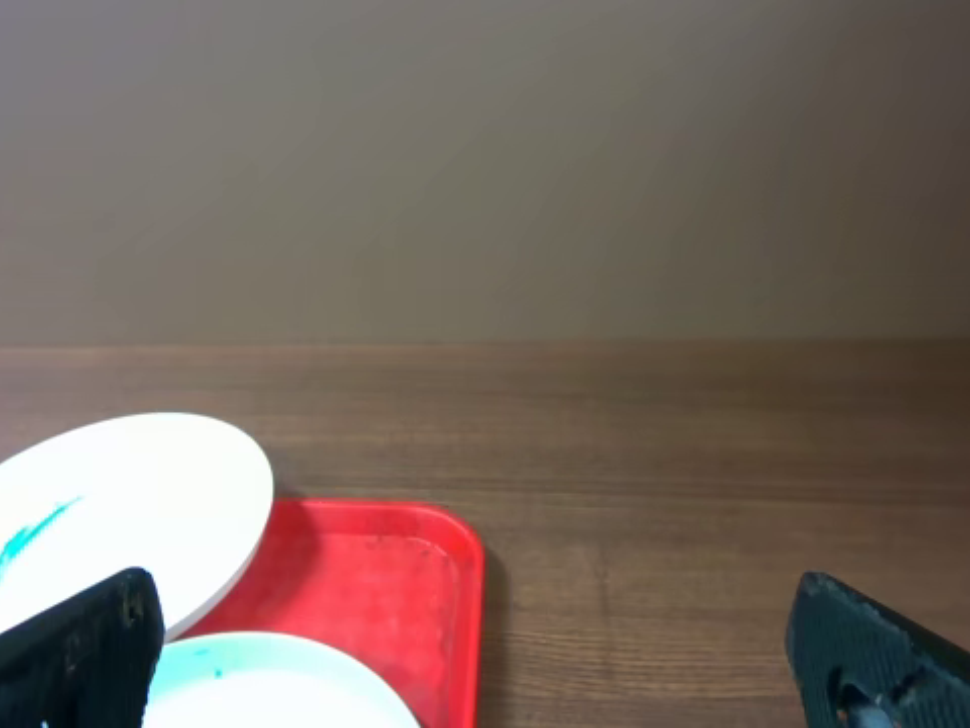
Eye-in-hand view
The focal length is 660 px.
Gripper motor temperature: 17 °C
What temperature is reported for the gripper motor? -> 17 °C
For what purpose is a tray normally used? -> Carrying or holding items
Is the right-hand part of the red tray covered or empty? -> Empty
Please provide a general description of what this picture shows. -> Two pale, round dishes, one of them with a turquoise mark, are seen at the left with a red tray on a brown wood-grain surface, with a plain wall behind and dark gripper fingers at the lower edges.
Which way, and how far, should the hand shift sideways to be centered on the white plate at (x=75, y=528)? -> Left: 23.2 centimetres.
